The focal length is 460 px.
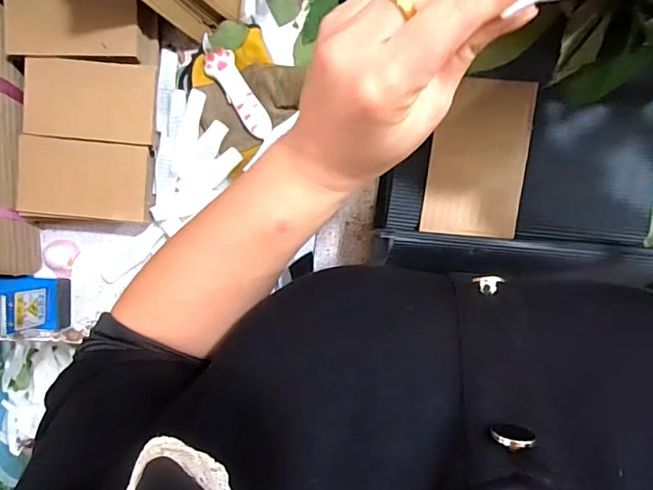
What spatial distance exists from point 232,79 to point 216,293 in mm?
349

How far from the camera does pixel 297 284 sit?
0.265m

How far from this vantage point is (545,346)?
0.205m

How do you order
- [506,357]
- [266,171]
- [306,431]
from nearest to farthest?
[306,431], [506,357], [266,171]

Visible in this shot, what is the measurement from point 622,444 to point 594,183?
31.5cm

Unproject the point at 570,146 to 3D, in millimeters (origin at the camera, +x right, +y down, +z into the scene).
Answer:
(207, -81, 435)

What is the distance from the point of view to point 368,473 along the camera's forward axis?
0.542 ft

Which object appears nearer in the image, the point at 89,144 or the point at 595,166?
the point at 595,166

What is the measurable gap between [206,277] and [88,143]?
31.9cm

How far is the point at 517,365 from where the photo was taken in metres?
0.196

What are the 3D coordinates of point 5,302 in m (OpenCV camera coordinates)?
(-0.322, 0.058, 0.425)

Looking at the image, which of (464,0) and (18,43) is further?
(18,43)

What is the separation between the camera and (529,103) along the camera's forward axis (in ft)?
1.418

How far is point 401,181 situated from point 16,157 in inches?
16.65

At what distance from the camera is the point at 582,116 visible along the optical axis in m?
0.440

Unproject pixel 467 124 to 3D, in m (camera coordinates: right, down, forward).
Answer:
(0.120, -0.102, 0.433)

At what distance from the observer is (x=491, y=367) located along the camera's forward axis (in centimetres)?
19.6

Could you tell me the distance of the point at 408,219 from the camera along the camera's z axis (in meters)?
0.434

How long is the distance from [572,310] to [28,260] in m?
0.556

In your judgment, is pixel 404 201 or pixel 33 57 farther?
pixel 33 57

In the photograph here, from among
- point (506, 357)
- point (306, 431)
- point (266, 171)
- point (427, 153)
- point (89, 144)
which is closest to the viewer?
point (306, 431)

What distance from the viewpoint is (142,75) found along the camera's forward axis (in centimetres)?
49.4

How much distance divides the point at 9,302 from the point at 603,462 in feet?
1.634
